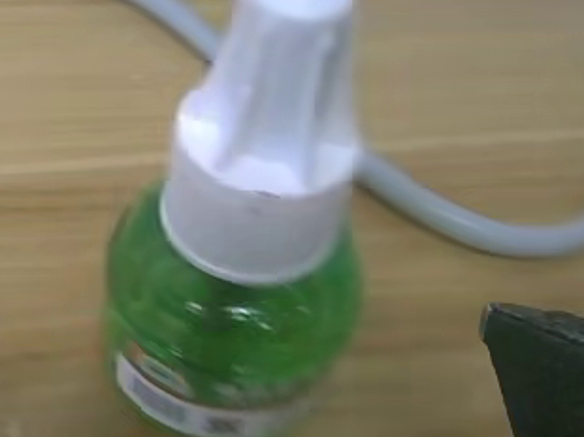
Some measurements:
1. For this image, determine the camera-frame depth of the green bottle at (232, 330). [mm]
approximately 108 millimetres
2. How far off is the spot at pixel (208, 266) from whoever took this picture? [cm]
approximately 10.3 centimetres
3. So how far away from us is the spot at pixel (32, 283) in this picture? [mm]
approximately 149 millimetres
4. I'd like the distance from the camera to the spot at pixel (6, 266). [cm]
approximately 15.1 centimetres
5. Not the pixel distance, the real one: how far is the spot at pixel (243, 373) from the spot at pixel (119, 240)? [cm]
approximately 2.8 centimetres
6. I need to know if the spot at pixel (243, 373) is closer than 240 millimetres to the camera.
yes
